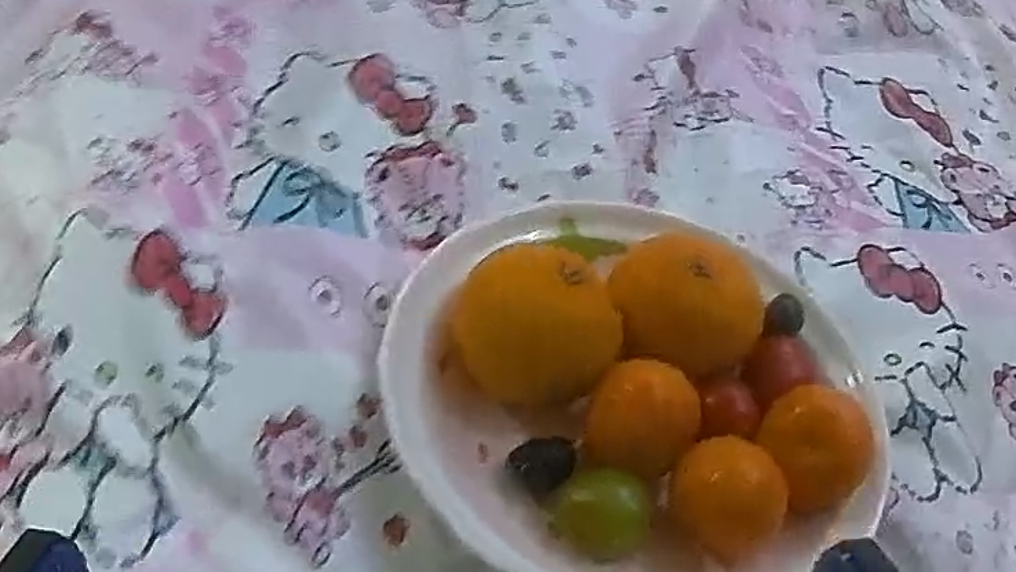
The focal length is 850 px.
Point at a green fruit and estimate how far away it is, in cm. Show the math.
Position in the image: (597, 512)
Opposite edges: (549, 515), (651, 515)
Size in the image = 651 − 549 = 102 px
Physical size ≈ 3.4 cm
Depth = focal length × physical size ÷ size in the image = 850 × 3.4 ÷ 102 = 28.3 cm
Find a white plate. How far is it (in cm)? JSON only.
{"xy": [452, 437], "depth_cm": 29.7}
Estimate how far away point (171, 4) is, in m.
0.42
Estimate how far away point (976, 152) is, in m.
0.44
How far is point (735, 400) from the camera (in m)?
0.30
